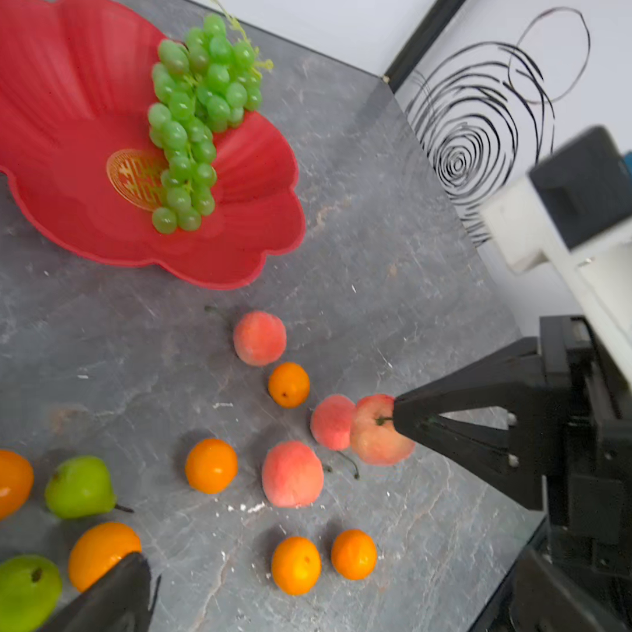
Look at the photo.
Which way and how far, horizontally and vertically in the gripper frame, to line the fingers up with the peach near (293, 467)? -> 27mm left and 103mm down
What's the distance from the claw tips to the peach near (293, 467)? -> 176mm
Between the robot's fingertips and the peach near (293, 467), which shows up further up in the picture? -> the peach near (293, 467)
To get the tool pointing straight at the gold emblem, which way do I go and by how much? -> 167mm left and 62mm up
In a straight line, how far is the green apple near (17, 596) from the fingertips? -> 166mm
